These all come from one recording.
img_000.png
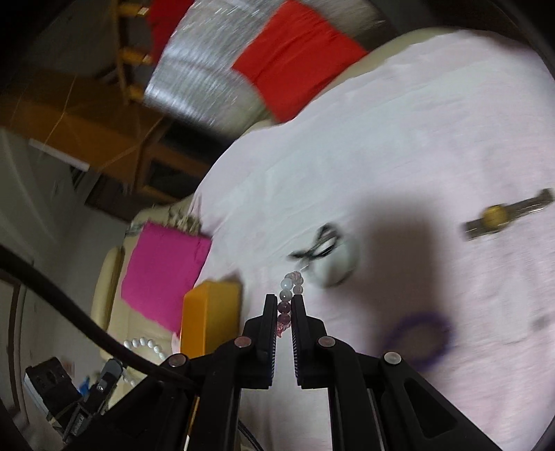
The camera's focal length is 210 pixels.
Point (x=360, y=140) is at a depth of 26.2 centimetres.
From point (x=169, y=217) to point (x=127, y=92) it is 77.5 centimetres.
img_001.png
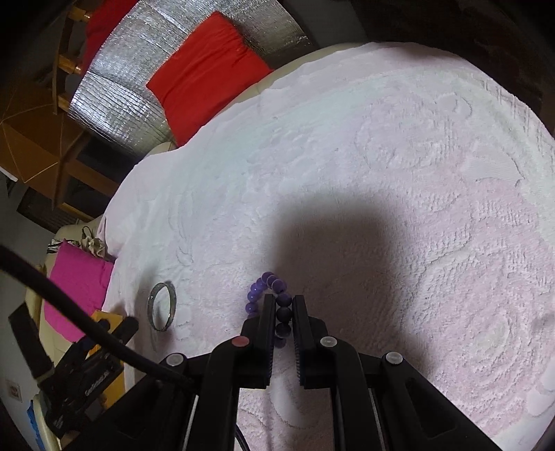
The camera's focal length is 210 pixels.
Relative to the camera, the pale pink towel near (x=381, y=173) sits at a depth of 13.6 centimetres.
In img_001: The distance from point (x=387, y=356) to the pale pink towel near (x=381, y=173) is 12.2 centimetres.
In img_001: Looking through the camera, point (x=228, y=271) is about 18.6 centimetres away.
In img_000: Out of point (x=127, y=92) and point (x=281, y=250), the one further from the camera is point (x=127, y=92).
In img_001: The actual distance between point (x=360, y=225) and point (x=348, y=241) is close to 1.3 centimetres.
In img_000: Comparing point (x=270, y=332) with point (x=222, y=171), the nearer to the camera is point (x=270, y=332).
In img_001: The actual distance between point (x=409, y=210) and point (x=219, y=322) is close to 17.0 centimetres.
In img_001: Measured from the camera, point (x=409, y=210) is 11.6 centimetres away.
